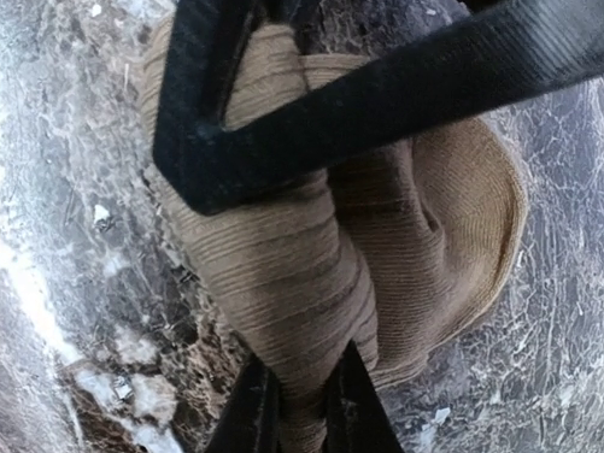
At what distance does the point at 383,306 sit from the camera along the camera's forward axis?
0.093 m

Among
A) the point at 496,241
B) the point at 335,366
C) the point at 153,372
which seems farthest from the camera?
the point at 496,241

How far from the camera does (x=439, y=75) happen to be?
41 millimetres

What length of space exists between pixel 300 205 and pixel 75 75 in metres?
0.060

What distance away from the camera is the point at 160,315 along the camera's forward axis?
0.089 meters

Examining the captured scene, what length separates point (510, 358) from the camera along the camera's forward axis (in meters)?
0.128

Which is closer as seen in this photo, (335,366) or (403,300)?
(335,366)

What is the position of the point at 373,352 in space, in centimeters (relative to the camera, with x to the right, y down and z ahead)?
(1.5, 2.7, 8.6)

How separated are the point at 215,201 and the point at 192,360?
4.4 centimetres

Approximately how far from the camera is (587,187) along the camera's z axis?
0.139 meters

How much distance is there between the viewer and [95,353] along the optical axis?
3.29 inches

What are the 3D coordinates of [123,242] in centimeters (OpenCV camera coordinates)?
(-3.9, 0.4, 8.5)

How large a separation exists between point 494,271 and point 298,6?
91 mm

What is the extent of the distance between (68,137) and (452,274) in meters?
0.098

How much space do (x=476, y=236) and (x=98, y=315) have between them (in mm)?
98

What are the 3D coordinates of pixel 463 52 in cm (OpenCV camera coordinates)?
(1.7, -1.8, 3.8)

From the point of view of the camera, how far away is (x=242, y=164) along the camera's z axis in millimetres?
62

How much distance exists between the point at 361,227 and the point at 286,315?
2.9cm

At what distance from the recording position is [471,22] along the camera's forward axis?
3.6 centimetres

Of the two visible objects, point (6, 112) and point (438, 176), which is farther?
point (438, 176)

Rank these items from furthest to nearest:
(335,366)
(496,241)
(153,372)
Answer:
(496,241), (153,372), (335,366)

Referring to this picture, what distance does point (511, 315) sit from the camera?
0.126 meters
